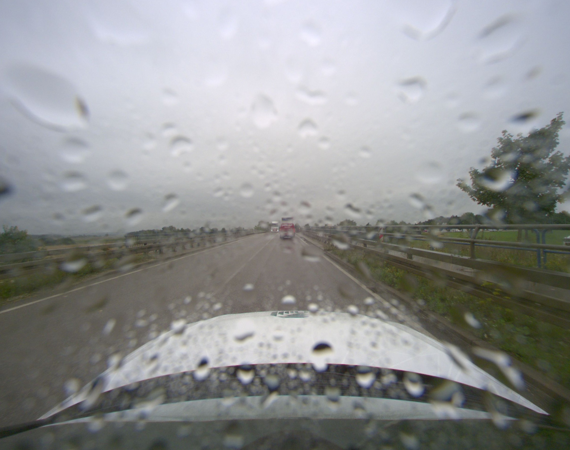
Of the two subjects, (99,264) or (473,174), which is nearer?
(99,264)

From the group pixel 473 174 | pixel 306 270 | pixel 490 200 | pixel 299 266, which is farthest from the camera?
pixel 473 174

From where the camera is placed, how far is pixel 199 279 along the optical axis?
6646 millimetres

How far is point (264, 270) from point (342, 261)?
3.38 metres

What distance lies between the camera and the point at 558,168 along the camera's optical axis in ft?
33.2

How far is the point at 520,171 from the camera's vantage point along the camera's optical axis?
10854 mm

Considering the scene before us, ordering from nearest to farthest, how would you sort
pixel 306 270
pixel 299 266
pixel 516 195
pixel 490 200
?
1. pixel 306 270
2. pixel 299 266
3. pixel 516 195
4. pixel 490 200

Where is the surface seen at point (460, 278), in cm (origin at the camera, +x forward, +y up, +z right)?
(393, -92, 302)

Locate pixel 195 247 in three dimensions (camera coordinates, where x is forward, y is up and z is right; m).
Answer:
(15.84, -1.58, -6.20)

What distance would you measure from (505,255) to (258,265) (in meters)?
8.33

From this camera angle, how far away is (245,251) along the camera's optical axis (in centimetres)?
1429

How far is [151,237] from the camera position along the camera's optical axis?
12.9 m

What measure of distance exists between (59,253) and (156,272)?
2550mm

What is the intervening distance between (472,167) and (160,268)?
58.0 ft

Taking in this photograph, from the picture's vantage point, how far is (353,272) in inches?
338

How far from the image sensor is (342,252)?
33.8 feet

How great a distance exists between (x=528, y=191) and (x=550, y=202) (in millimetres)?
939

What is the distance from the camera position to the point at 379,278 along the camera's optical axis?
13.3m

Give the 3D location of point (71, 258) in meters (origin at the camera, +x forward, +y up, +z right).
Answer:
(6.78, -0.98, -6.32)

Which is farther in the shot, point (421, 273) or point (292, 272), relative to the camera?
point (292, 272)

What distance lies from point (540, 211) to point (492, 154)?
12.3 ft

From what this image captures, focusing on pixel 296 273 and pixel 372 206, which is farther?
pixel 372 206

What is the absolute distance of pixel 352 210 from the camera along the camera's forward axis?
14790mm
